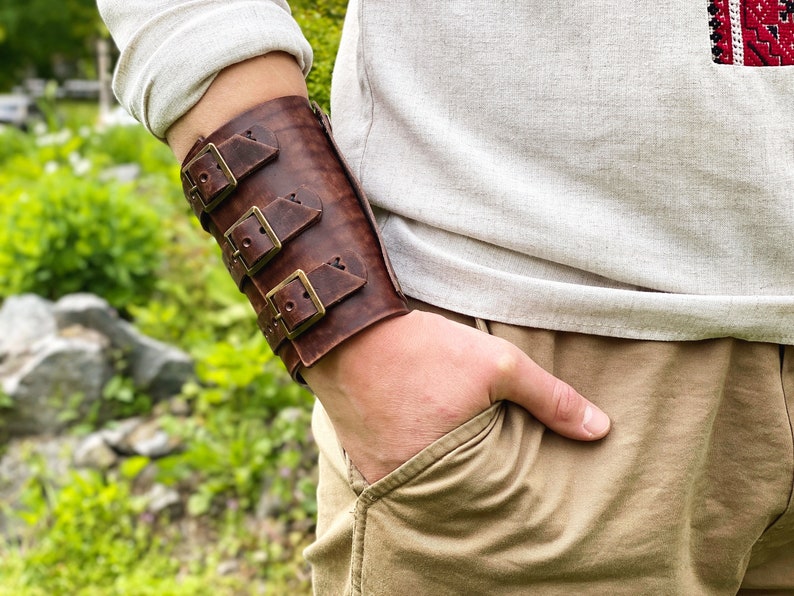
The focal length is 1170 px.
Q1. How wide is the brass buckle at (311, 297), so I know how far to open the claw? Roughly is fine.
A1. 27 millimeters

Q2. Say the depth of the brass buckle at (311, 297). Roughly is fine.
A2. 601 millimeters

